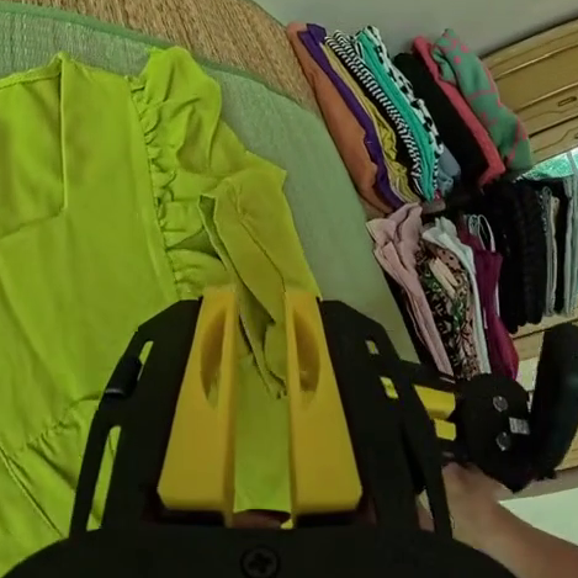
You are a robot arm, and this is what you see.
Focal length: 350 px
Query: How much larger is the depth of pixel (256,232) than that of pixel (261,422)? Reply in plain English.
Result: The depth gap between pixel (261,422) and the farther pixel (256,232) is 4.8 cm.
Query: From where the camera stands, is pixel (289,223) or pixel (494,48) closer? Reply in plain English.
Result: Checking pixel (289,223) against pixel (494,48), the one with less depth is pixel (289,223).
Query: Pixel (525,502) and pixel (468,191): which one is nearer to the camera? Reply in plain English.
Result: Comparing pixel (525,502) with pixel (468,191), the nearer to the camera is pixel (468,191).
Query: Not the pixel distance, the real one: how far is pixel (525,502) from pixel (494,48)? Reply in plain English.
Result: Taking depth into account, pixel (525,502) and pixel (494,48) are 206.2 cm apart.
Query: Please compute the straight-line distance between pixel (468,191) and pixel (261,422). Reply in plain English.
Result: Pixel (468,191) and pixel (261,422) sit about 104.5 cm from each other.
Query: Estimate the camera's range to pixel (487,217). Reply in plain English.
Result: The camera is separated from pixel (487,217) by 94.9 cm.
